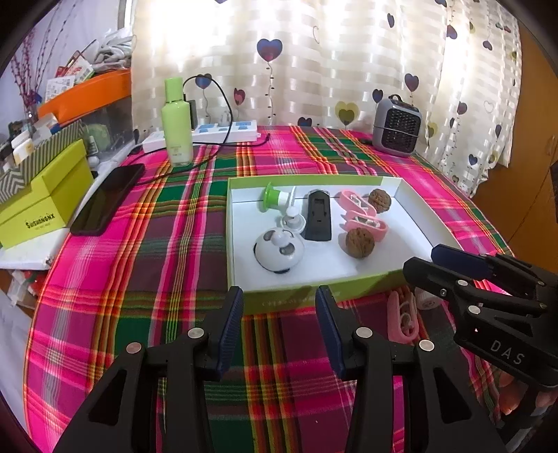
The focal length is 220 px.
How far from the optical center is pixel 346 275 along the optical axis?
0.611ft

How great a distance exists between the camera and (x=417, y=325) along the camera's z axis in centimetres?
13.5

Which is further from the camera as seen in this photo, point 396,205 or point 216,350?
point 396,205

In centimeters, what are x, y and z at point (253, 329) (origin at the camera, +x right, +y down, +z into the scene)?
(-1.9, 6.9, 14.9)

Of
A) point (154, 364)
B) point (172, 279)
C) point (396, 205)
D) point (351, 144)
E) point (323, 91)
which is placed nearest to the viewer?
point (154, 364)

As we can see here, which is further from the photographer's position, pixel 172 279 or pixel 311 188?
pixel 311 188

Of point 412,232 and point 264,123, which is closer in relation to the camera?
point 412,232

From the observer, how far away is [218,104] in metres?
0.476

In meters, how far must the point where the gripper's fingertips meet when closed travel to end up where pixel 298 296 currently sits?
0.021

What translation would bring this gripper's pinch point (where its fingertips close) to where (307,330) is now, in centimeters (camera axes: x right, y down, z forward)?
(2.2, 3.5, 2.0)

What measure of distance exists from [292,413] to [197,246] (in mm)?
168

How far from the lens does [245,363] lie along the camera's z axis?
13.0cm

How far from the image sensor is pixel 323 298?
0.339 ft

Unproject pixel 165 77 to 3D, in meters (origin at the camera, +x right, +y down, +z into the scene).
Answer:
(-0.289, -0.410, 0.378)

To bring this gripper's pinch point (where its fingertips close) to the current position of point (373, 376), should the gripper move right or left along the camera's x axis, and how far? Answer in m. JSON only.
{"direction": "right", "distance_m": 0.030}

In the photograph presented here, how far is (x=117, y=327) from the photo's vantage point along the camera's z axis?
0.133 m

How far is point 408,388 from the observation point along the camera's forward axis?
53 mm

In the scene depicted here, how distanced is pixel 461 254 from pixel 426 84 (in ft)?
2.090

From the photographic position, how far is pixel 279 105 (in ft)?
1.588

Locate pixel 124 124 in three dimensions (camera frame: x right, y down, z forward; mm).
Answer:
(-395, -289, 389)

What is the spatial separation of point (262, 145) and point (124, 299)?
0.354m

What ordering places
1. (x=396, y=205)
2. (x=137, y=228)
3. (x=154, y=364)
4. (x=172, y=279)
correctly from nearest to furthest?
(x=154, y=364)
(x=172, y=279)
(x=137, y=228)
(x=396, y=205)

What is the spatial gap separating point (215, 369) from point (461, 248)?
248 mm

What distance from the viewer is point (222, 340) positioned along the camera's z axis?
75mm

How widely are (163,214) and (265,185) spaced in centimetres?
12.9

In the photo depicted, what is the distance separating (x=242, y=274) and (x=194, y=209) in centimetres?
11.2

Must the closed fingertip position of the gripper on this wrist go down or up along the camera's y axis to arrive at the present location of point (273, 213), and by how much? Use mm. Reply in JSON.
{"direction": "up", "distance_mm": 61}
